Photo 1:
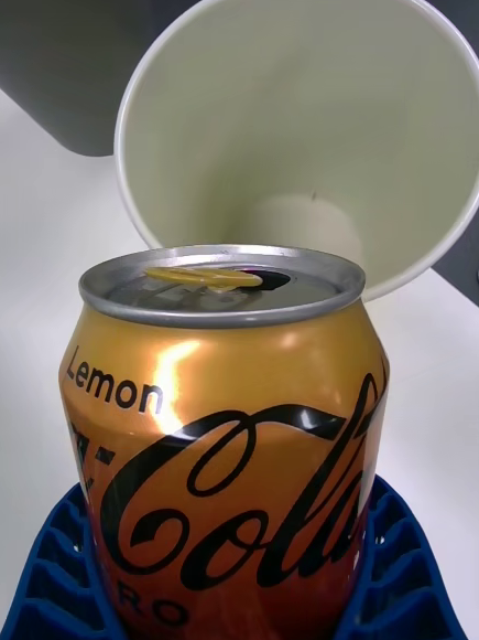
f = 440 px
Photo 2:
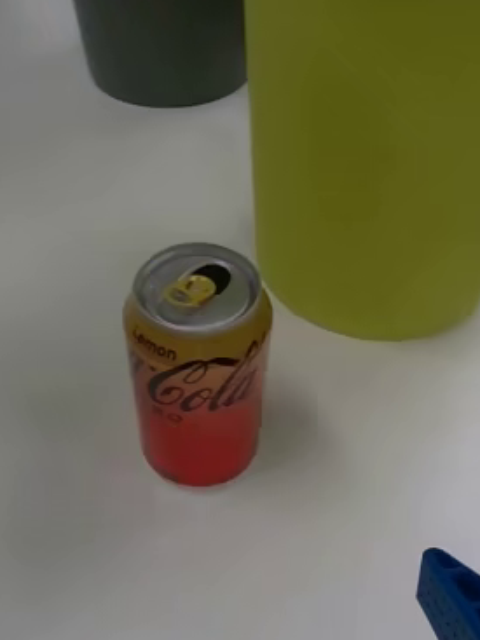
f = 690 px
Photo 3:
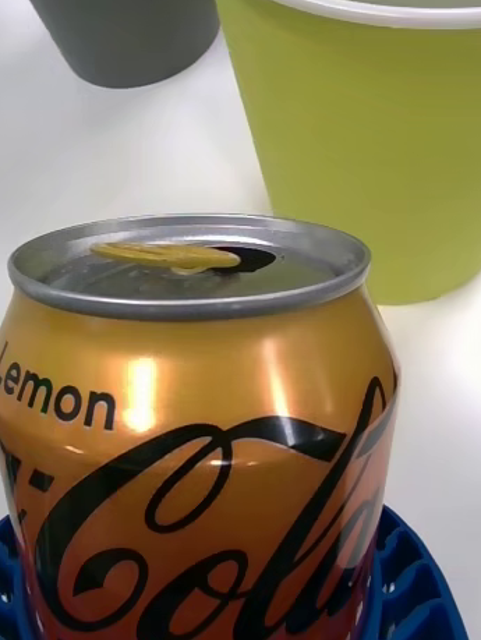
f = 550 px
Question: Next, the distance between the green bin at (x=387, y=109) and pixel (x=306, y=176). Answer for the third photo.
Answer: roughly 7.2 centimeters

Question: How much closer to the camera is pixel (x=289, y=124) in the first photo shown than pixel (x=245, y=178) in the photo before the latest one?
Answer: 19.1 centimeters

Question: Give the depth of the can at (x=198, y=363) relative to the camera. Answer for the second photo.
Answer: roughly 28.2 centimeters

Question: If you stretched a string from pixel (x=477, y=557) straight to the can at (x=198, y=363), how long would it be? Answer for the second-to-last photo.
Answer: roughly 18.0 centimeters

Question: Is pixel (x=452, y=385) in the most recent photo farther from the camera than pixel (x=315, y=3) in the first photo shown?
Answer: yes

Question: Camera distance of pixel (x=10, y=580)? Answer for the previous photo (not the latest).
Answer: roughly 32.1 centimeters

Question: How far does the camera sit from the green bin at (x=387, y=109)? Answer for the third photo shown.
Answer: roughly 19.7 centimeters

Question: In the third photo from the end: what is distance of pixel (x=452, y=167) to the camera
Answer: roughly 25.3 centimeters

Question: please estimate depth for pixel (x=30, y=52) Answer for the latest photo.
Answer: roughly 55.2 centimeters

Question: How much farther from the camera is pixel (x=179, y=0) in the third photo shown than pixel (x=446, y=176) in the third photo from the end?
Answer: 18.1 centimeters

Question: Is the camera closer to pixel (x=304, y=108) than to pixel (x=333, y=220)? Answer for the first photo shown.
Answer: yes

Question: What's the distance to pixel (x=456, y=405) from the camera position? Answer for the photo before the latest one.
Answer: roughly 41.0 centimeters

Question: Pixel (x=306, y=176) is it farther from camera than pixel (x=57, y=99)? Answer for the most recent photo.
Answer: no

